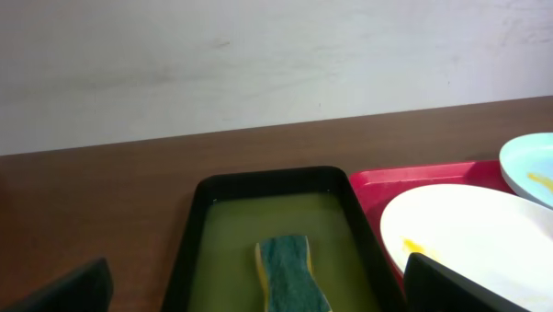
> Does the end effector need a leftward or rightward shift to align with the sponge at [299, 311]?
right
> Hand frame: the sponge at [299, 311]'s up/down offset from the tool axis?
13 centimeters down
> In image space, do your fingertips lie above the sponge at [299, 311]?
yes
